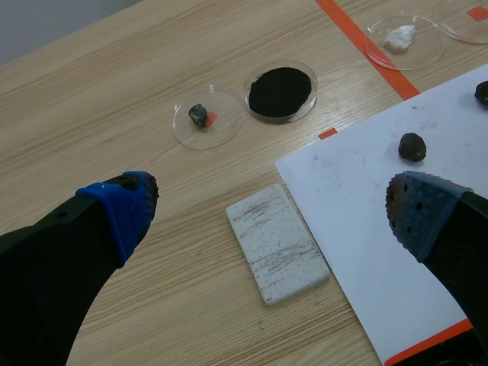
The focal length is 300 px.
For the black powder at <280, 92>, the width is 0.073 m.
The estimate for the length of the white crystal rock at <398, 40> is 0.038 m.
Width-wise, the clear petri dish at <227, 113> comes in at 0.091 m.
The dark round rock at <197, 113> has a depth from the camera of 0.348 m.
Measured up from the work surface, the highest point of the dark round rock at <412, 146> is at 0.019 m.
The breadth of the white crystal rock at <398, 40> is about 0.026 m.
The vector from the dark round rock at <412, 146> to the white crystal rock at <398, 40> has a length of 0.148 m.
